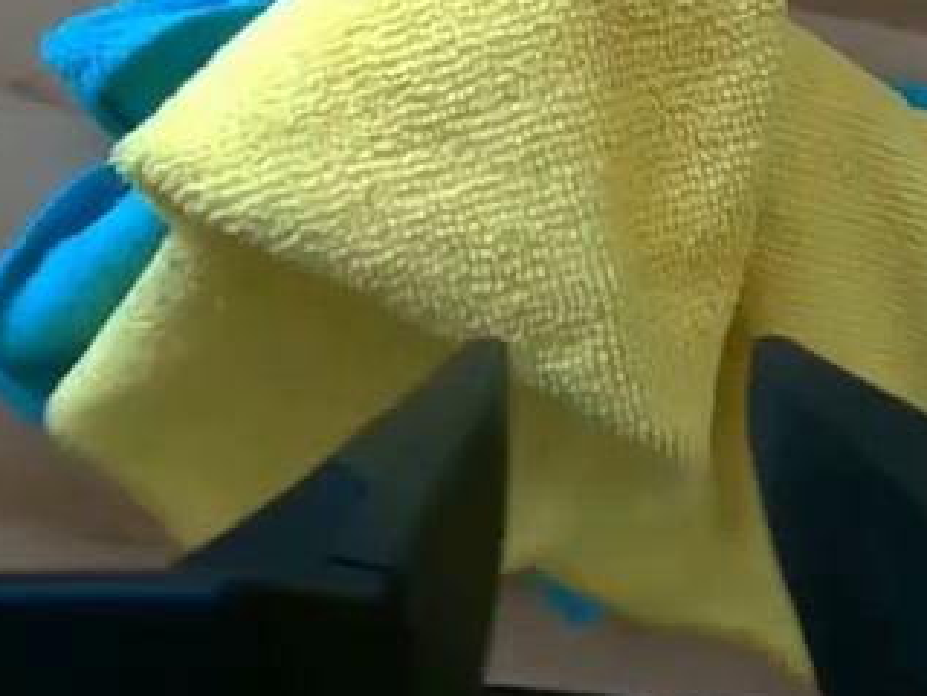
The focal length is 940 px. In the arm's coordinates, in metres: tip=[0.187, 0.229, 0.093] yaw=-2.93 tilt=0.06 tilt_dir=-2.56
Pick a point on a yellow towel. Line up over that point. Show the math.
Yellow towel: at (525, 140)
Spot straight below the gripper: (611, 266)
Offset right in the image ≈ -0.012 m
Offset up in the image ≈ 0.019 m
Image right, in the arm's axes = (cos(yaw), sin(yaw)) = (cos(-2.93), sin(-2.93)) = (-0.978, -0.210)
Image up, in the arm's axes = (-sin(yaw), cos(yaw)) = (0.210, -0.978)
Move = offset right × image right + offset up × image up = -0.012 × (-0.978, -0.210) + 0.019 × (0.210, -0.978) = (0.016, -0.016) m
New position = tip + move = (0.187, 0.229) + (0.016, -0.016) = (0.203, 0.213) m
Distance to move = √(0.016² + (-0.016)²) = 0.023 m
Lined up already (within 0.02 m)? 0.023 ≥ 0.02, so no
